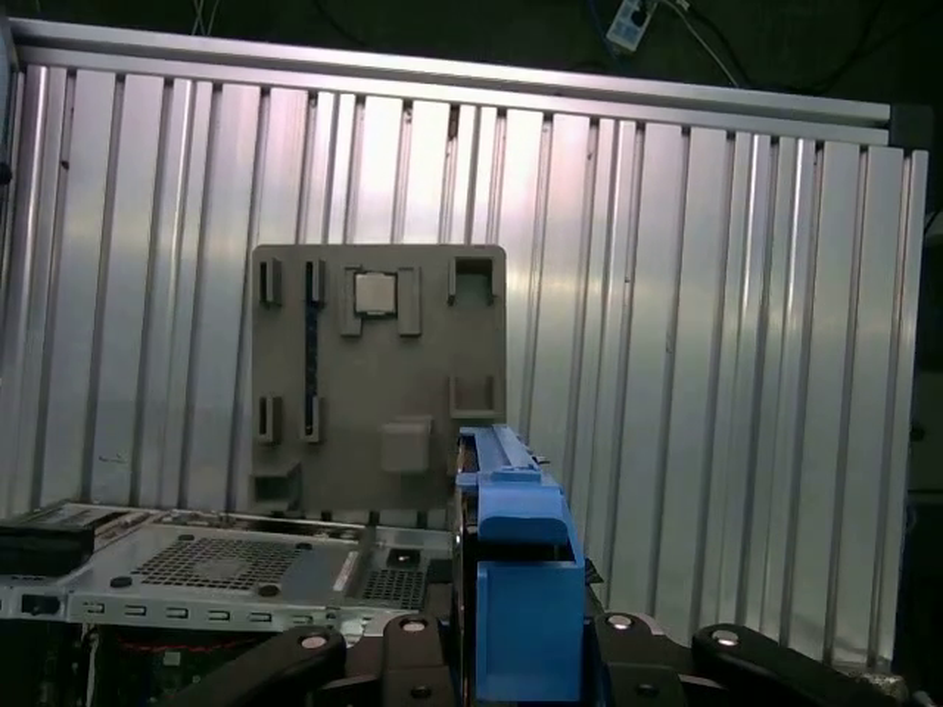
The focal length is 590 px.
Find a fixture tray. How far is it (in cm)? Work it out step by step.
Position in the image: (379, 374)
Endpoints: (378, 245), (378, 516)
Apparent span = 516 - 245 = 271 px
Real span ≈ 22.4 cm
Depth = focal length · real span / apparent span = 590 · 22.4 / 271 = 48.8 cm
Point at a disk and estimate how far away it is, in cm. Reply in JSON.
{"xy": [516, 576], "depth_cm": 11.4}
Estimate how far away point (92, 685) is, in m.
0.391
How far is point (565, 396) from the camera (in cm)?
49.6
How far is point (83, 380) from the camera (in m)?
0.480
